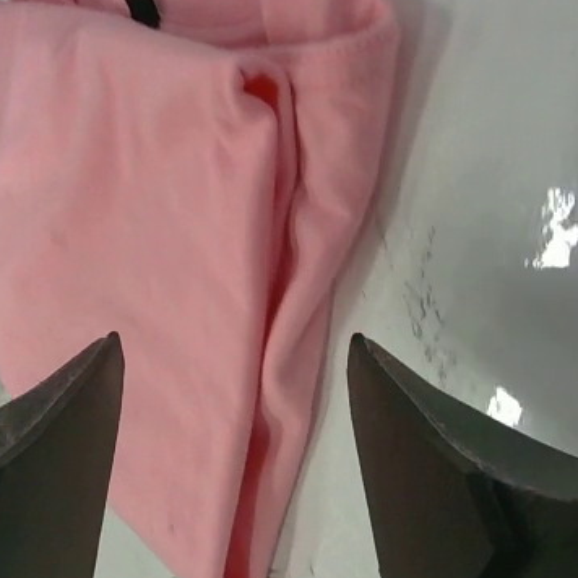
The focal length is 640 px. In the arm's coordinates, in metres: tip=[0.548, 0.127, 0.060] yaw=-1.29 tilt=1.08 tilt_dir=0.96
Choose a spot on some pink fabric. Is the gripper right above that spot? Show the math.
Pink fabric: at (171, 179)
Spot straight below the gripper: (356, 328)
Error right in the image ≈ -0.058 m
Error up in the image ≈ 0.043 m
Image right, in the arm's axes = (cos(yaw), sin(yaw)) = (cos(-1.29), sin(-1.29)) = (0.277, -0.961)
Image up, in the arm's axes = (-sin(yaw), cos(yaw)) = (0.961, 0.277)
Move = error right · image right + error up · image up = -0.058 · (0.277, -0.961) + 0.043 · (0.961, 0.277) = (0.025, 0.068) m
Target = tip + move = (0.548, 0.127) + (0.025, 0.068) = (0.573, 0.195) m
Length of the move = √(0.025² + 0.068²) = 0.072 m
Lined up (within 0.02 m)? 0.072 ≥ 0.02, so no
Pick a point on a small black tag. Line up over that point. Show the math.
Small black tag: at (142, 5)
Spot straight below the gripper: (356, 328)
Error right in the image ≈ -0.093 m
Error up in the image ≈ 0.107 m
Image right, in the arm's axes = (cos(yaw), sin(yaw)) = (cos(-1.29), sin(-1.29)) = (0.277, -0.961)
Image up, in the arm's axes = (-sin(yaw), cos(yaw)) = (0.961, 0.277)
Move = error right · image right + error up · image up = -0.093 · (0.277, -0.961) + 0.107 · (0.961, 0.277) = (0.077, 0.119) m
Target = tip + move = (0.548, 0.127) + (0.077, 0.119) = (0.625, 0.246) m
Length of the move = √(0.077² + 0.119²) = 0.142 m
Lined up before the move (within 0.02 m)? 0.142 ≥ 0.02, so no
